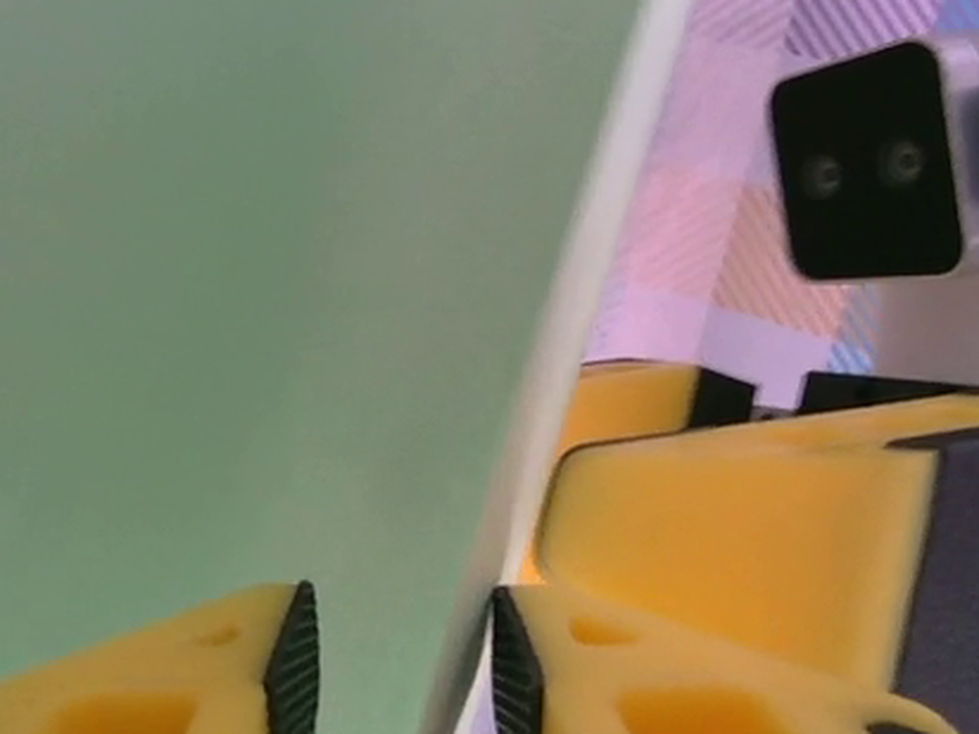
how far forward must the claw go to be level with the plain mint-green paper at (179, 405)
(Unit: centimeters) Leave out the unit.
Answer: 3.2
Relative to the gripper, is the plain mint-green paper at (179, 405) on the left? (yes/no)
Answer: yes
